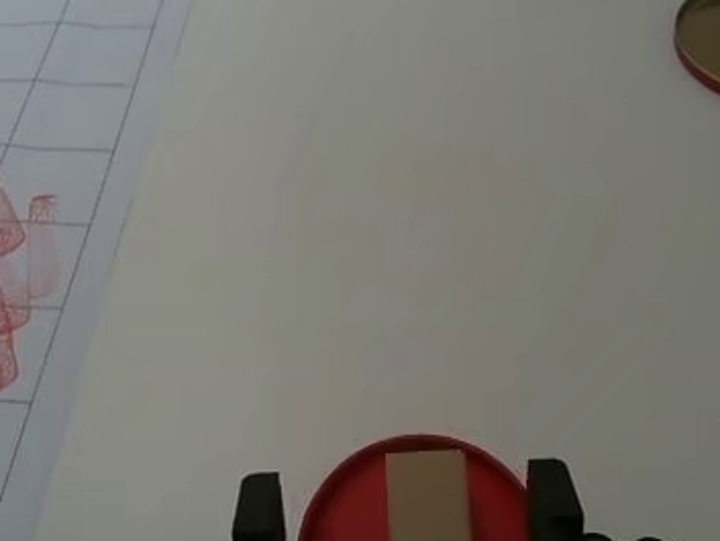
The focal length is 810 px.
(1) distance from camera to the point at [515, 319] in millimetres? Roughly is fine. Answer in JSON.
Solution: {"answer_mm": 246}
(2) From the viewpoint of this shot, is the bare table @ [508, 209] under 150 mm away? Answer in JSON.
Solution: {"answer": false}
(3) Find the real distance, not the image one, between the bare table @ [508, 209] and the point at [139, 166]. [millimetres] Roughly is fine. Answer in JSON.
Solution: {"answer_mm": 129}
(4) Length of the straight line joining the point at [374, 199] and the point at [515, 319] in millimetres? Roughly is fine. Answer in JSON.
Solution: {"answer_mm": 64}
